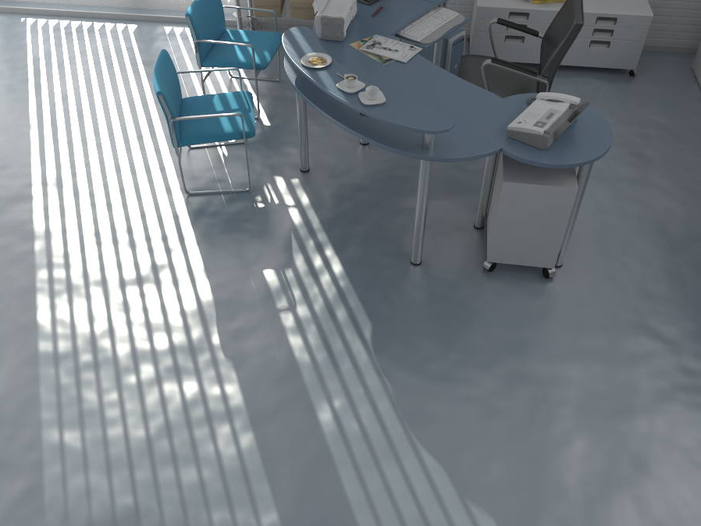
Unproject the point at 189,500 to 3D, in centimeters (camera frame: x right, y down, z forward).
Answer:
(-65, 96, 279)

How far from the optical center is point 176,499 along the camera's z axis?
9.16 feet

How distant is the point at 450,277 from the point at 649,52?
3.10 meters

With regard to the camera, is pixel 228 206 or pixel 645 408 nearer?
pixel 645 408

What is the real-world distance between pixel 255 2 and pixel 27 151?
199cm

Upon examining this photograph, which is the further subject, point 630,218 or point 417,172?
point 417,172

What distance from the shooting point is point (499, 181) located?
3504mm

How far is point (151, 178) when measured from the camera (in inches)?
170

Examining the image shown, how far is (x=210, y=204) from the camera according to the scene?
4.13m

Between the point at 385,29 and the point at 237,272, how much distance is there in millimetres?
1704

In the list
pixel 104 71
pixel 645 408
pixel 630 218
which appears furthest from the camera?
pixel 104 71

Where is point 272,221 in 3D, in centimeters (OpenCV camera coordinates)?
(-46, -24, 402)

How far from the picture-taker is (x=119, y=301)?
3.56m

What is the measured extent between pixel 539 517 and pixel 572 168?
1.64m

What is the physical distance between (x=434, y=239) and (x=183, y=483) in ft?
6.21

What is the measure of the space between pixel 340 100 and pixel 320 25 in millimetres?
903

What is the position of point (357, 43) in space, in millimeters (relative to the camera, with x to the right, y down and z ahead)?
(42, -1264, 3980)

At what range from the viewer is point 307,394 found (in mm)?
3164

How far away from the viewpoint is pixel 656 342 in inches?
134

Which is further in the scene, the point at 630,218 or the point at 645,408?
the point at 630,218

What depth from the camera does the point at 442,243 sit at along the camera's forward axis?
390 cm

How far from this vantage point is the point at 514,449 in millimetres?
2971

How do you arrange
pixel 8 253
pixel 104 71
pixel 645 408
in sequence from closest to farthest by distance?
pixel 645 408
pixel 8 253
pixel 104 71
